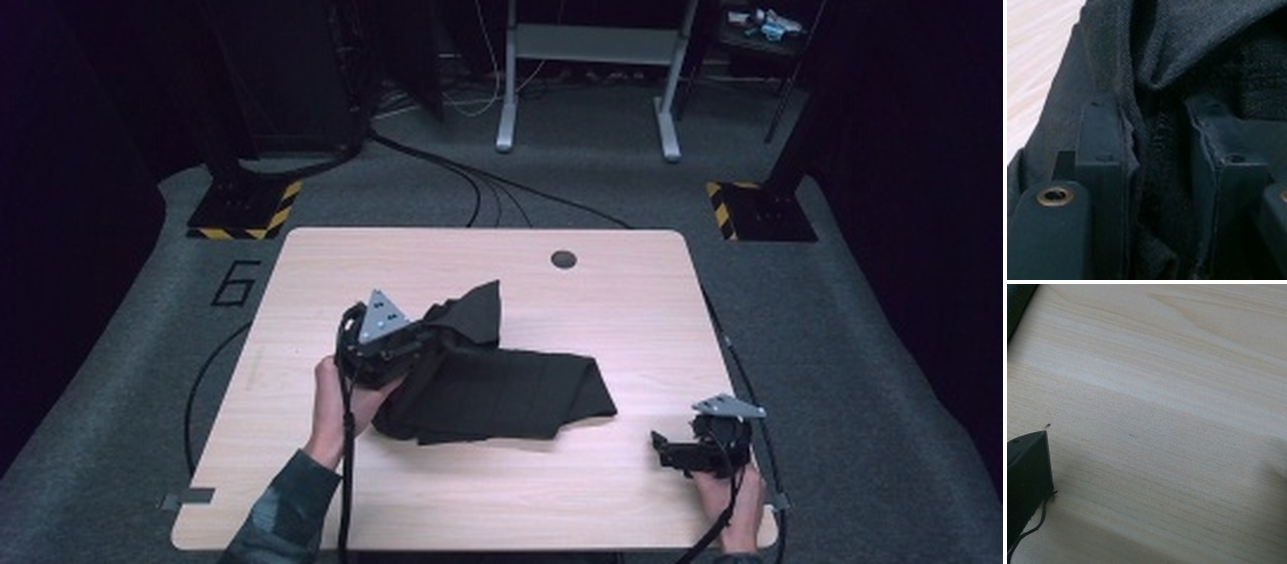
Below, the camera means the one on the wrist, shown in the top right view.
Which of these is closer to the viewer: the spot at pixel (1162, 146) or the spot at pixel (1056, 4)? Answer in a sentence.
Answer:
Comparing the spot at pixel (1162, 146) and the spot at pixel (1056, 4), the smaller distance from the camera belongs to the spot at pixel (1162, 146).
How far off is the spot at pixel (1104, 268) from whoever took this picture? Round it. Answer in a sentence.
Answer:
The depth of the spot at pixel (1104, 268) is 8 cm.
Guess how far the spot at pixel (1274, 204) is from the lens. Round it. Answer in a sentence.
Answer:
From the lens, the spot at pixel (1274, 204) is about 7 cm away.
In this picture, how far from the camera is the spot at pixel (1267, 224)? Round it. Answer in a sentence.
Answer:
From where the picture was taken, the spot at pixel (1267, 224) is about 7 cm away.
